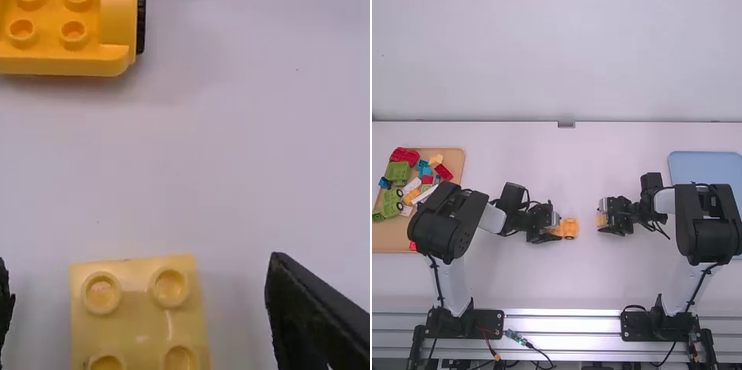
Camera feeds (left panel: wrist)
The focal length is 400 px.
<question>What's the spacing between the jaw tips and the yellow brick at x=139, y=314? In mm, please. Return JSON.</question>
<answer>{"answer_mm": 9}</answer>
